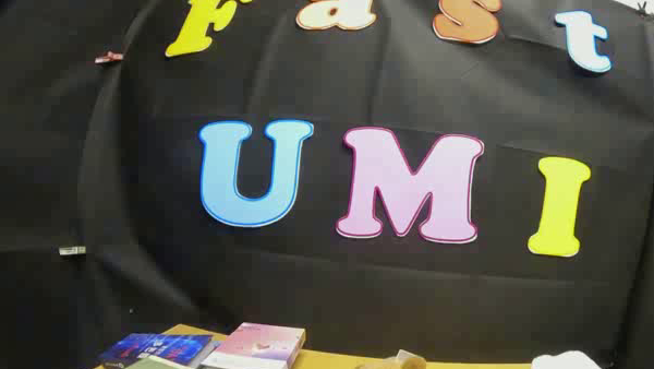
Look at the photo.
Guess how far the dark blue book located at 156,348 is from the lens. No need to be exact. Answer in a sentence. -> The dark blue book located at 156,348 appears at a camera distance of 68cm.
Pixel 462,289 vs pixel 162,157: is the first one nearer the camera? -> yes
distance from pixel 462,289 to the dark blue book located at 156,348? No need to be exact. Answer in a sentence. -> Measured point to point, pixel 462,289 and the dark blue book located at 156,348 are 79cm apart.
